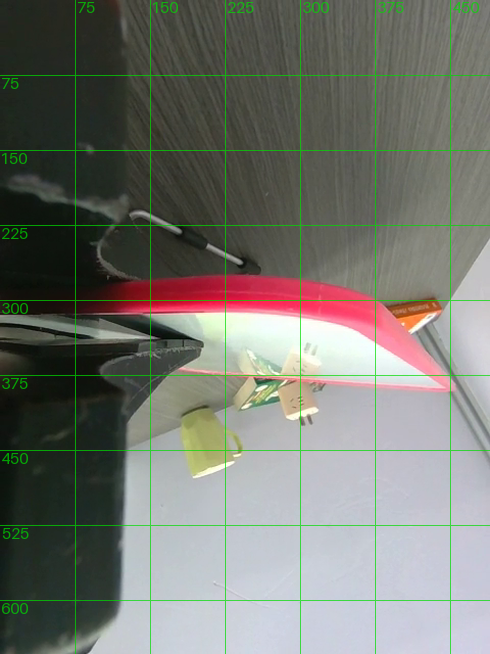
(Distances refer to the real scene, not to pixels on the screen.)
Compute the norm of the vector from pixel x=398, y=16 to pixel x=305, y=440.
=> approx 28.8 in
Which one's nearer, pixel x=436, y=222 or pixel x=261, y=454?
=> It looks like pixel x=436, y=222 is nearer.
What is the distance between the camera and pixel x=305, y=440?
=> The camera is 32.3 in from pixel x=305, y=440.
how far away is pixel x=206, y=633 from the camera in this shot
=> It's about 29.1 in away.
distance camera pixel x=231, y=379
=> Maybe 26.1 in.
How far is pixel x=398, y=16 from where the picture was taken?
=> Somewhere near 8.0 in.
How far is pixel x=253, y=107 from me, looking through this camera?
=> Estimated at 8.7 in.
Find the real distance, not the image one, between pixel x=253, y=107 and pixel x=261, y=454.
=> approx 28.3 in
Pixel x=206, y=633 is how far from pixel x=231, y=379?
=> I get 19.3 in.
